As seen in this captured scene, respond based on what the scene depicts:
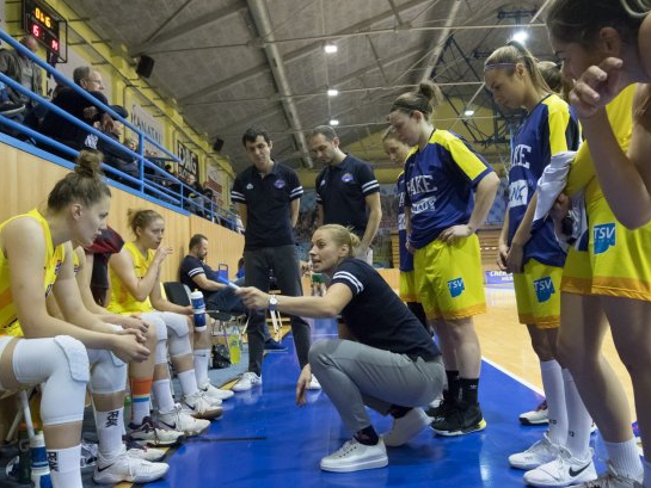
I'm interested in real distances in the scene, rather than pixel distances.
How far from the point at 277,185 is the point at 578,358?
2950 millimetres

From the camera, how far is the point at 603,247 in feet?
4.91

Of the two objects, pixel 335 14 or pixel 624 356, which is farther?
pixel 335 14

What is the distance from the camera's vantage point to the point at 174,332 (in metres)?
3.16

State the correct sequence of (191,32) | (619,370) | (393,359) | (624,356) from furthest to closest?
(191,32)
(619,370)
(393,359)
(624,356)

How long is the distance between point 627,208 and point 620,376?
285 centimetres

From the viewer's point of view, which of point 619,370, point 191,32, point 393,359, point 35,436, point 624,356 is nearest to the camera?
point 624,356

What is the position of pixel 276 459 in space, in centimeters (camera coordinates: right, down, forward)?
(-21, 94, 239)

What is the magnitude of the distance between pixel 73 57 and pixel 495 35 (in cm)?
1166

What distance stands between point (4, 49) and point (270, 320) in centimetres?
581

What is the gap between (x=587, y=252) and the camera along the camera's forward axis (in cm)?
164

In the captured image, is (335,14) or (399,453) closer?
(399,453)

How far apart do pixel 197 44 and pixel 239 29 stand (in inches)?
32.1

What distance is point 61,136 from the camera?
416cm

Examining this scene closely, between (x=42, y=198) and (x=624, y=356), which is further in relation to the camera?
(x=42, y=198)

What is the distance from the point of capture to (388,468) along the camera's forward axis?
2.29 meters

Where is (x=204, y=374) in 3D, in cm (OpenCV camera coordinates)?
(-83, 90, 380)

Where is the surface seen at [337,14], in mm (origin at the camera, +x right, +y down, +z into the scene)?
(224, -4320, 10350)

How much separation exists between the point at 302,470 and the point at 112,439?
30.4 inches

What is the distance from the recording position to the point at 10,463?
225 cm

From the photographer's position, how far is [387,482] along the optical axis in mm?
2117

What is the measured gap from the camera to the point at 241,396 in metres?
3.75

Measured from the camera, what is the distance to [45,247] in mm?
1817
